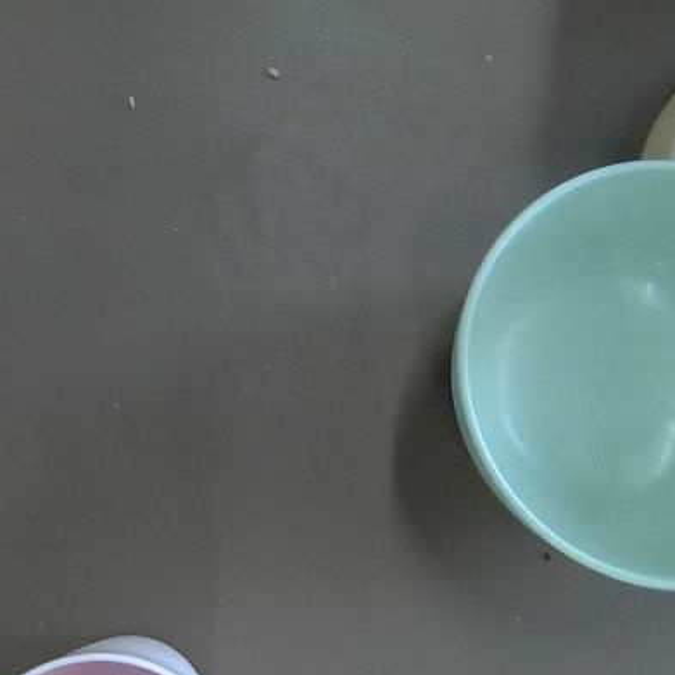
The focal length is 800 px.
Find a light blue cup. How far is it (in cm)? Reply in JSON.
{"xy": [611, 349], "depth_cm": 29.5}
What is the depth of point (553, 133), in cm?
31.4
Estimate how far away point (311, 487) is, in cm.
29.9
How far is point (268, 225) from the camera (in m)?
0.31
